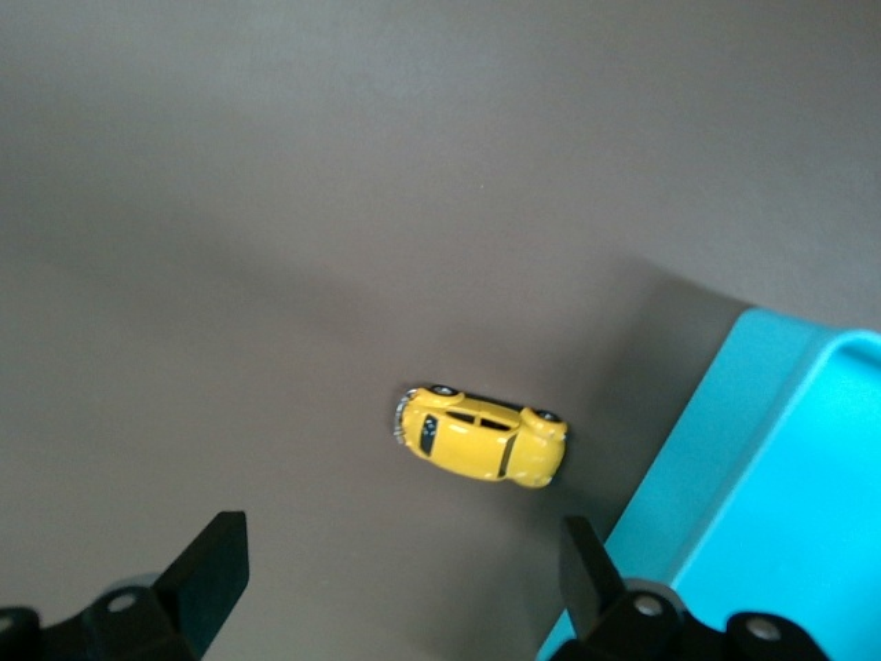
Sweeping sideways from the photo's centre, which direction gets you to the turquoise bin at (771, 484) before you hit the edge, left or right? right
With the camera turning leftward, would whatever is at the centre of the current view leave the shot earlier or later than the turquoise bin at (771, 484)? later
